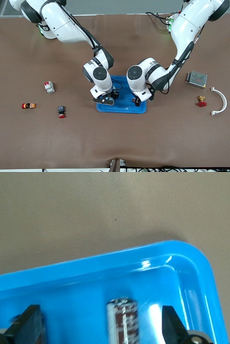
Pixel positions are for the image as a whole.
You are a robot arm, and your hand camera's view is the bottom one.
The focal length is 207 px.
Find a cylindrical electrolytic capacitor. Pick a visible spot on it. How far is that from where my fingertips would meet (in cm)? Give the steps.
Where the fingertips would meet: at (101, 316), depth ≈ 16.4 cm
Cylindrical electrolytic capacitor: at (123, 326), depth ≈ 18.1 cm
Ahead = object depth - fingertip depth = 18.1 - 16.4 = 1.7 cm
Right of the fingertips ≈ 1.9 cm
Down from the fingertips ≈ 1.5 cm
Straight-line distance = √(ahead² + right² + down²) = √(1.7² + 1.9² + 1.5²) = 3.0 cm
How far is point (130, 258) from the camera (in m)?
0.184
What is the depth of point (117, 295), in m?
0.214
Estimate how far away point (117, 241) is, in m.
0.218
